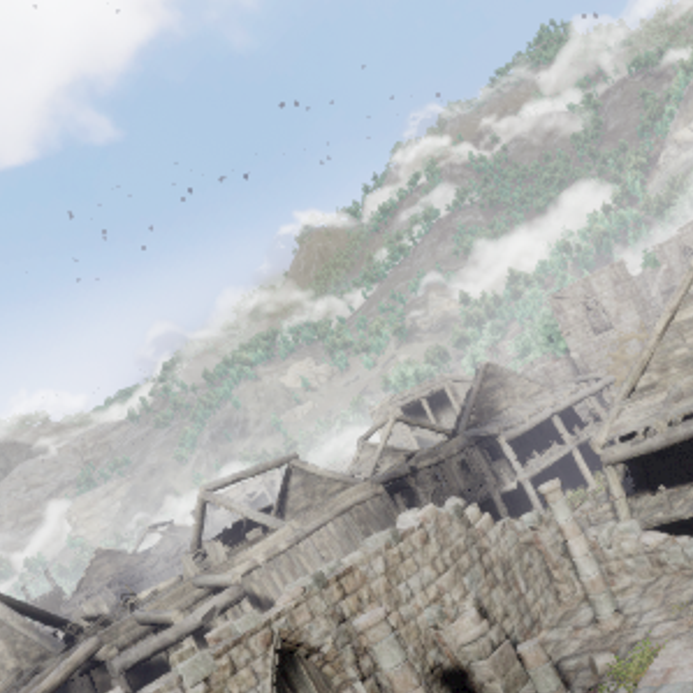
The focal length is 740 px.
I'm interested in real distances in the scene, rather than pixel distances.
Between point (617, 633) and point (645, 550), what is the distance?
3.09 m

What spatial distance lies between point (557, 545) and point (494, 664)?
553 cm

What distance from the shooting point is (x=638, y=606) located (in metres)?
17.4

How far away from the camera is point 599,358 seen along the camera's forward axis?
53354 millimetres

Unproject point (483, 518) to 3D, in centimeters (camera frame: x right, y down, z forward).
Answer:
(367, 464, 1909)

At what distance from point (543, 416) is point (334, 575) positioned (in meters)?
25.5

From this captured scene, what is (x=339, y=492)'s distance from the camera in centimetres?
3469

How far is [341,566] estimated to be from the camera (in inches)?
638

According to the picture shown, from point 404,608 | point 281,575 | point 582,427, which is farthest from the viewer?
point 582,427

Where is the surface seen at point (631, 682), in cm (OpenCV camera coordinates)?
(580, 691, 1362)

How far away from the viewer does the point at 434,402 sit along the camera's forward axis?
6484cm

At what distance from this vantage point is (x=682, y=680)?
11996 millimetres

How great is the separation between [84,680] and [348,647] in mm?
12451

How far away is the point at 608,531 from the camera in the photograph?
63.5ft

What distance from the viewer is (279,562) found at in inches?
1137

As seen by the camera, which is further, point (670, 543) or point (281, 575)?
point (281, 575)

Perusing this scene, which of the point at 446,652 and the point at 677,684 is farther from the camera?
the point at 446,652

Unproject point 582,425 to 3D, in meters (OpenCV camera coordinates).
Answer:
(14.43, 4.88, 43.17)

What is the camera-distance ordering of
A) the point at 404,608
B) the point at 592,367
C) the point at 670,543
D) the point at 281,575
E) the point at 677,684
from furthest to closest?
the point at 592,367
the point at 281,575
the point at 670,543
the point at 404,608
the point at 677,684

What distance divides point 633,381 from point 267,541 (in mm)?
15193

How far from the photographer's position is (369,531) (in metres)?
31.8

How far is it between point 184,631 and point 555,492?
12953 mm
